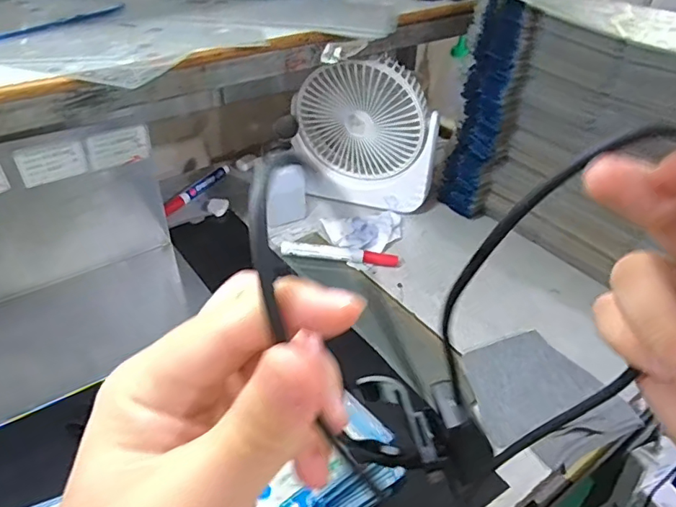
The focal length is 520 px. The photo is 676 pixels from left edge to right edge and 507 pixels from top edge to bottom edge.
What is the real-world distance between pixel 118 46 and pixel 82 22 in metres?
0.09

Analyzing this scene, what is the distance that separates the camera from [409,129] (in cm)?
64.6

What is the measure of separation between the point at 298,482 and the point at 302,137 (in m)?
0.46

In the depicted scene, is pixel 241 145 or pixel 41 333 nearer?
pixel 41 333

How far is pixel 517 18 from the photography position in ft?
1.77

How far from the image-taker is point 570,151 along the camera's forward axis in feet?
1.91

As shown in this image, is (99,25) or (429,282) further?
(429,282)

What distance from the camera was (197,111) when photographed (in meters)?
0.82

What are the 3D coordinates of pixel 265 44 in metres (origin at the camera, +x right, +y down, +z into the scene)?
(-0.067, -0.193, 0.481)

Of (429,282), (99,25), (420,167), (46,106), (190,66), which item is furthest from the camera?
(420,167)

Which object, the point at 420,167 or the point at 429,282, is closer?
the point at 429,282

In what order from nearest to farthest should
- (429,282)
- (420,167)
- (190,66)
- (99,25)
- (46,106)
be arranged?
(46,106)
(190,66)
(99,25)
(429,282)
(420,167)

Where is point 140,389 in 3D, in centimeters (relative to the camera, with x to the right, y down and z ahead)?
(-5.9, 4.1, 15.5)

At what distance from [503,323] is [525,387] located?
3.81 inches

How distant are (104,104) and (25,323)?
330 millimetres

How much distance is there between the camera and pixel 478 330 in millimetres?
540

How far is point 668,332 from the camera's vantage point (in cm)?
17.6

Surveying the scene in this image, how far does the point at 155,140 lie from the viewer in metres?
0.80

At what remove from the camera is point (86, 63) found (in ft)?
1.39

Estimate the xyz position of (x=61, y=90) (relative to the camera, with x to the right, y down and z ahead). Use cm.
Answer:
(-21.7, -12.8, 41.0)

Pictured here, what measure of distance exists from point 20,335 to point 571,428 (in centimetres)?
60.5

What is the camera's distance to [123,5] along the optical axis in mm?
571

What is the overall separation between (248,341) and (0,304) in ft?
1.91
